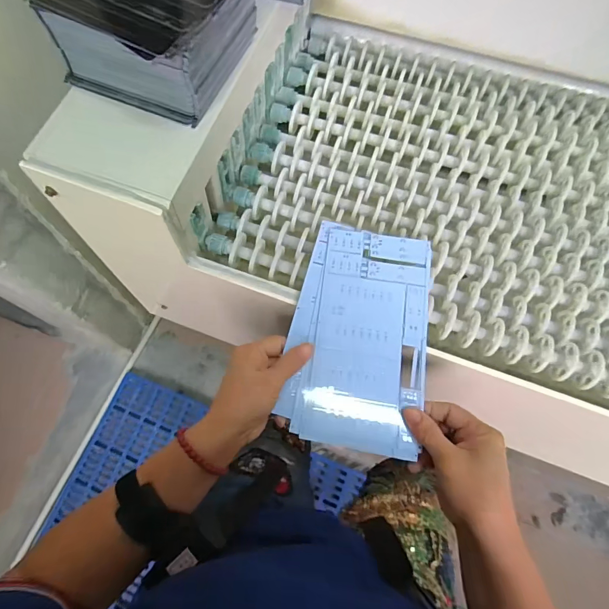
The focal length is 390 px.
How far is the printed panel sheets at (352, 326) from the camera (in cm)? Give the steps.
Edges: (382, 235), (341, 449)
True size ≈ 21.6 cm
Apparent size = √((382 − 341)² + (449 − 235)²) = 218 px
Distance from the camera = focal length × true size ÷ apparent size = 390 × 21.6 ÷ 218 = 38.6 cm
